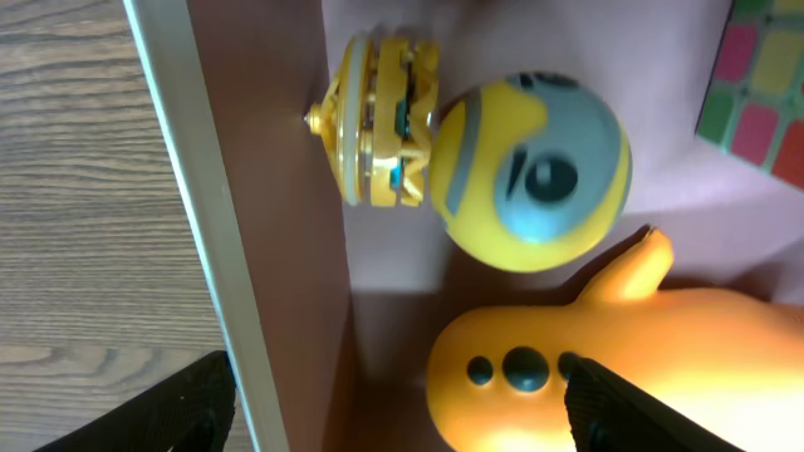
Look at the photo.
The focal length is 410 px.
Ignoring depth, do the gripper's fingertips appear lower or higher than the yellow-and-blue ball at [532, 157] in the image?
lower
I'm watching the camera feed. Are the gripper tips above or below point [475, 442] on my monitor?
above
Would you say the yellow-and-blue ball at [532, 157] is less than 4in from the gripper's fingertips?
yes
